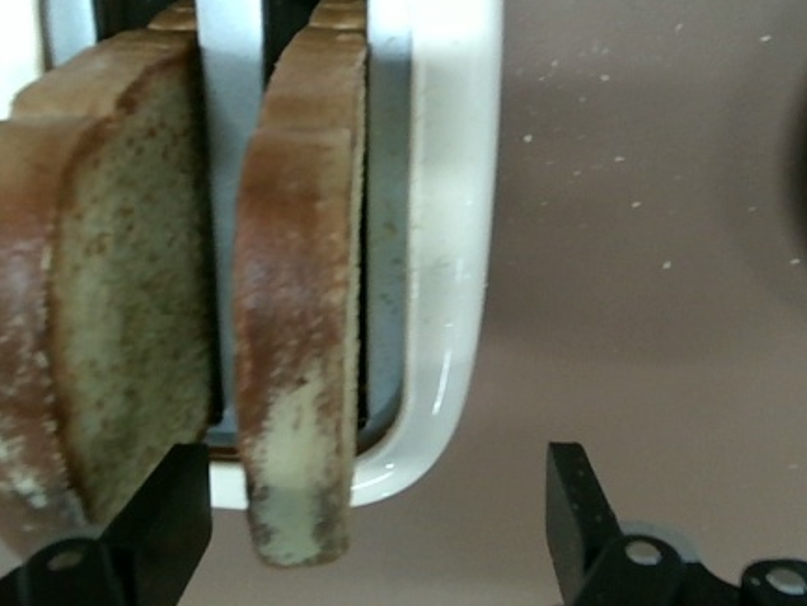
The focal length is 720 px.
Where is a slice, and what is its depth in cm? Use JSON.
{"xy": [299, 206], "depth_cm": 11.6}
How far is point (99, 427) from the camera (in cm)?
13.6
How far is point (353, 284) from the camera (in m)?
0.134
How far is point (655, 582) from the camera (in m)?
0.103
